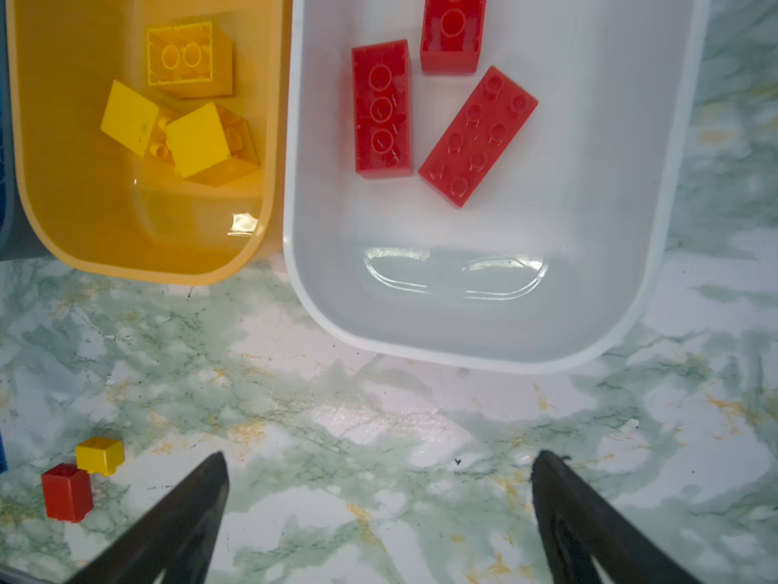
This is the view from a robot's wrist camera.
How far off is the yellow tub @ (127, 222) from the hand's fingertips?
(1) 0.250 meters (2) 0.540 meters
=> 1
Relative to my fingertips, how far to the side is the yellow brick @ (192, 49)?
(1) right 0.112 meters (2) left 0.112 meters
=> 2
The white container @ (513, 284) is to the right of the end effector, true?
(1) Yes (2) No
=> 1
